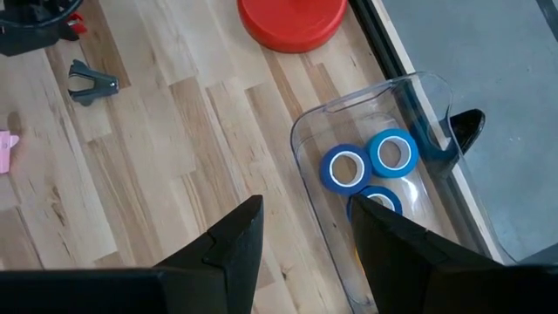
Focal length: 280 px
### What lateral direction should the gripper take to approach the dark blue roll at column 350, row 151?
right

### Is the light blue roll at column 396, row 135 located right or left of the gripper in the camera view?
right

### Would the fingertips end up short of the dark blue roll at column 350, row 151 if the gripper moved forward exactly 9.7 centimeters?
yes

